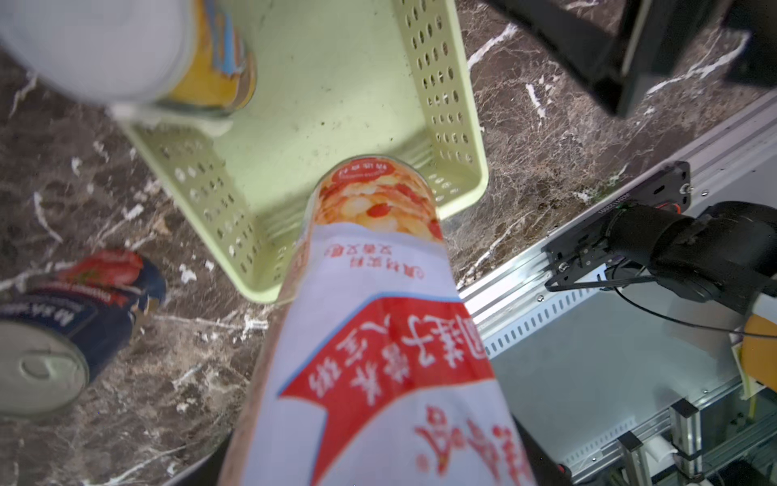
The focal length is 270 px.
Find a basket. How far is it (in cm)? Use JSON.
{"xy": [362, 82], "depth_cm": 24.5}
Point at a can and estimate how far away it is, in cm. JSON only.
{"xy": [68, 322], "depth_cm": 18.4}
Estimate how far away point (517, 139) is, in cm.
29.5
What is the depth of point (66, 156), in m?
0.225
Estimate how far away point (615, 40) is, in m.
0.081
